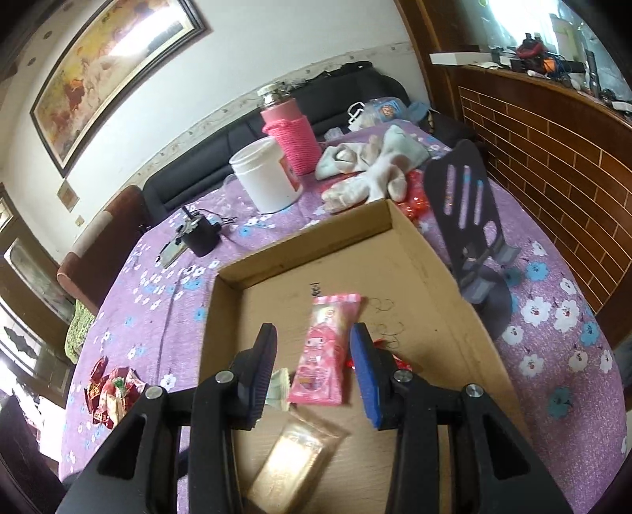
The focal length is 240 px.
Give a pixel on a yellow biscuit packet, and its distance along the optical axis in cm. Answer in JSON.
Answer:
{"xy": [294, 463], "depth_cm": 12.3}

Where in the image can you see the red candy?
[399, 361]

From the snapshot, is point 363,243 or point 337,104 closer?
point 363,243

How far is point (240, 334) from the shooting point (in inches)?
9.29

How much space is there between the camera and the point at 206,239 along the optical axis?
1.252ft

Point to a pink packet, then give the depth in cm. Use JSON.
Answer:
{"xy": [325, 351], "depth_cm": 16.6}

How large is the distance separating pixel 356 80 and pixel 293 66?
415mm

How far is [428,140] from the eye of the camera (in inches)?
13.78

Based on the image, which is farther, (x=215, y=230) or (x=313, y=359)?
(x=215, y=230)

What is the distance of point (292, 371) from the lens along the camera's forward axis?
0.605ft

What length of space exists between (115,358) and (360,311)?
1.407ft

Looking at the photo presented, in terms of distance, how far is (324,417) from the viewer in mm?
149

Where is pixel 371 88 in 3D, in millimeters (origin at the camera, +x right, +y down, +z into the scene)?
(316, -980, 1052)

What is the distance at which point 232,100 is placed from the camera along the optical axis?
1233 millimetres

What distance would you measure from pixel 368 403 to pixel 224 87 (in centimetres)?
171.6

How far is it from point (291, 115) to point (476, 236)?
36.8 cm

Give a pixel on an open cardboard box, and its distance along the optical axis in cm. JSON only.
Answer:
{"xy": [434, 257], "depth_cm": 16.4}

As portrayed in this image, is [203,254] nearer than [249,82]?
Yes

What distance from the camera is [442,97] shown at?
97.2 cm

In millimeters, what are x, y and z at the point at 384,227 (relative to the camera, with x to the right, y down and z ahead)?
(74, -41, 246)

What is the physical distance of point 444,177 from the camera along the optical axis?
0.343ft

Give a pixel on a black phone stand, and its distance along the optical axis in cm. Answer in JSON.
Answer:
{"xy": [466, 221], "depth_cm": 11.5}

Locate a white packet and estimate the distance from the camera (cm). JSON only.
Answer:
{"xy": [278, 389], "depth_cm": 16.8}
